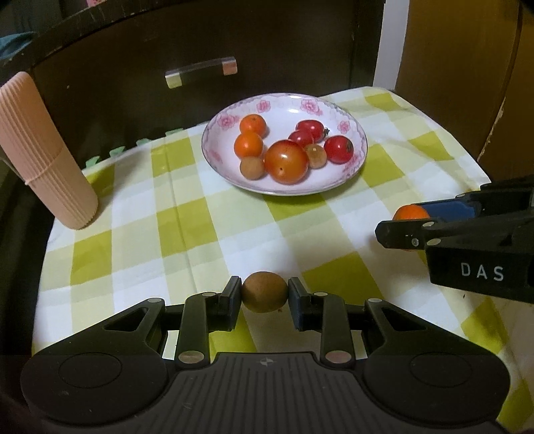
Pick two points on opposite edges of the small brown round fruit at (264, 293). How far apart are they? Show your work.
Physical span: about 2.5 cm
Edges: (264, 271), (264, 312)
Span in the image = 312 - 271 = 41 px
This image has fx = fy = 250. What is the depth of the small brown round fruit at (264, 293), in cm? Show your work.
Distance = focal length * physical span / span in the image = 250 * 2.5 / 41 = 15.2 cm
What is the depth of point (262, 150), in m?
0.26
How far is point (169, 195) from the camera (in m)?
0.26
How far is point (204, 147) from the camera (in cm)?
25.6
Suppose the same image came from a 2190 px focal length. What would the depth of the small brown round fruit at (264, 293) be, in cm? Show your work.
Distance = focal length * physical span / span in the image = 2190 * 2.5 / 41 = 133.5 cm
